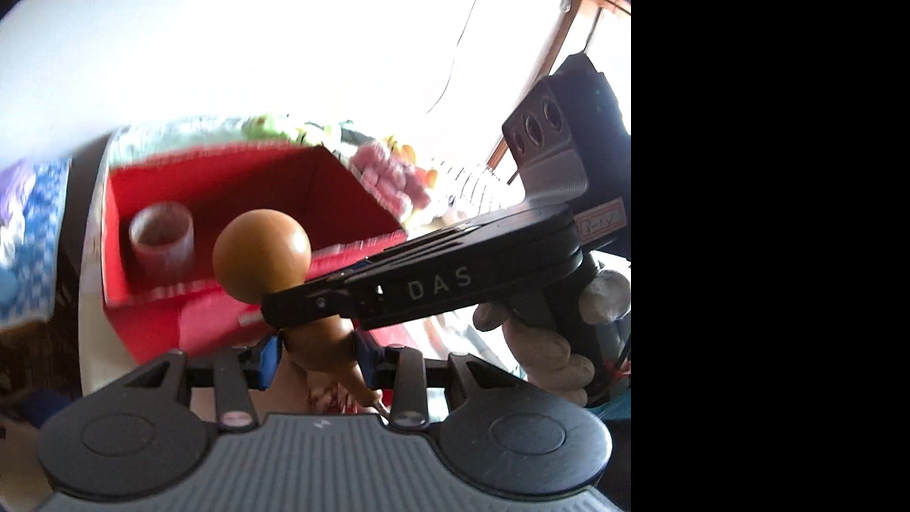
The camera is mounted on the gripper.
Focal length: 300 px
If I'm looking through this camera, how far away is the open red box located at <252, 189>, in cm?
39.7
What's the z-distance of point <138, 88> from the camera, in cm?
48.3
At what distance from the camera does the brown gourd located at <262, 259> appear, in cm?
13.5
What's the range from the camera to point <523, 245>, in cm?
7.4
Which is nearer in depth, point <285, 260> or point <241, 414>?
point <241, 414>
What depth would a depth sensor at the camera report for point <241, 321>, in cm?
26.4
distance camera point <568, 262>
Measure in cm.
6.7
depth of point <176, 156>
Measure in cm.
29.2
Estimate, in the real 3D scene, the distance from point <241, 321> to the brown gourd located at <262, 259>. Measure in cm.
14.9
